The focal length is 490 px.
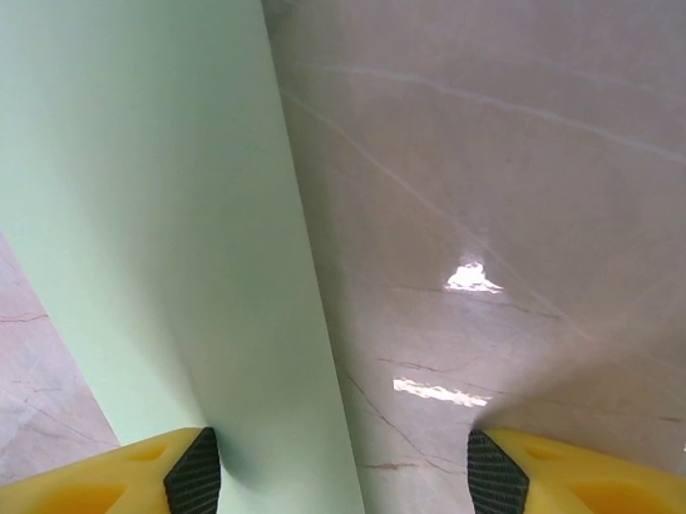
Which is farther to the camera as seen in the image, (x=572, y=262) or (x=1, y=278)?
(x=1, y=278)

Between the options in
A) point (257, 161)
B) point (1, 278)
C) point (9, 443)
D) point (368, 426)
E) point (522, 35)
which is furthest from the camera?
point (9, 443)

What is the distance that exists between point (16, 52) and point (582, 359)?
0.105m

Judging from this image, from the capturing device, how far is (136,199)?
92 mm

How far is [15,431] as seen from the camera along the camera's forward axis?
19.1 centimetres

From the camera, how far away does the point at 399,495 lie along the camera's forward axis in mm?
109

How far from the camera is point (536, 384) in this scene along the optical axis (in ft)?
0.256

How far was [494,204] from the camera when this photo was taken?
0.066 meters

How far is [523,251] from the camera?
67 mm

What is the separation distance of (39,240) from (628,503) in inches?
4.88

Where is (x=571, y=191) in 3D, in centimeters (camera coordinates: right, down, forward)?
(2.8, -0.8, 6.1)

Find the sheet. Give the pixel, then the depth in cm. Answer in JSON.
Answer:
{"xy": [132, 189], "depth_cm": 9.1}

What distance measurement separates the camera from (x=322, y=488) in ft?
0.382

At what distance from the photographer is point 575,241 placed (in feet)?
0.210

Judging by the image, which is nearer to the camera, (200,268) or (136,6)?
(136,6)

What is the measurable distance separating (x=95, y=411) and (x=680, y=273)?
155 millimetres

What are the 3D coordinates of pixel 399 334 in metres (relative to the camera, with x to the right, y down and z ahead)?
(0.010, 0.013, 0.084)

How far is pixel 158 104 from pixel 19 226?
0.059 m
